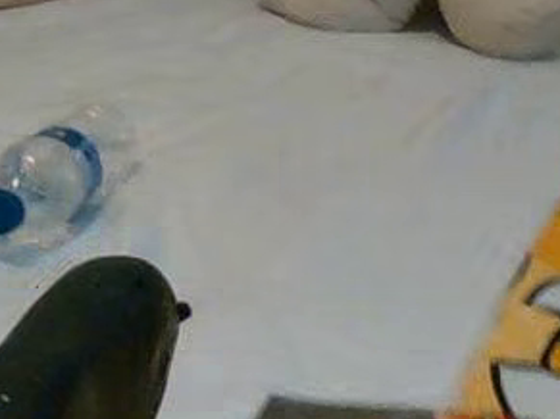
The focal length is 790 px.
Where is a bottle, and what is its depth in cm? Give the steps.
Pixel: (62, 170)
Opposite edges: (19, 141), (89, 207)
Span in the image = sqrt((89 - 19)**2 + (207 - 141)**2) = 96 px
Real span ~ 6.3 cm
Depth = focal length * real span / span in the image = 790 * 6.3 / 96 = 51.8 cm
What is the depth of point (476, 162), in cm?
74.0
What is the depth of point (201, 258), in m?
0.53
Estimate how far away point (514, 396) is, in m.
0.42
